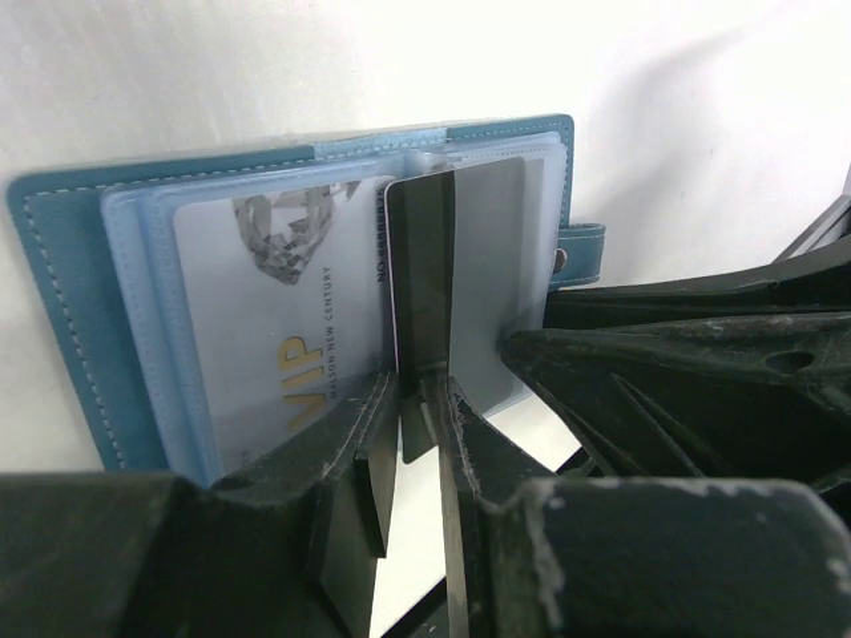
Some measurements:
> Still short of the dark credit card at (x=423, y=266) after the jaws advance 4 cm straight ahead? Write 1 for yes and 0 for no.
0
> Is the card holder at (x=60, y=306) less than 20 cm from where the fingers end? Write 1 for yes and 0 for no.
1
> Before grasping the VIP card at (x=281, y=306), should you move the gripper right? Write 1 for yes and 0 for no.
0
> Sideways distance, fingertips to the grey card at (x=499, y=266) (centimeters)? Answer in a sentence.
The sideways correction needed to align the end effector with the grey card at (x=499, y=266) is 2.5 cm to the right.
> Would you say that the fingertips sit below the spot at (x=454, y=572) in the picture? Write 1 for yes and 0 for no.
0.
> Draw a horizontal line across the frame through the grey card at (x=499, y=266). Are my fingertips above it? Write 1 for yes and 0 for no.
0.
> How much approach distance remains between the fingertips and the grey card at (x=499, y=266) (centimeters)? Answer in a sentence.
To be level with the grey card at (x=499, y=266), the gripper must still advance 3.4 cm.
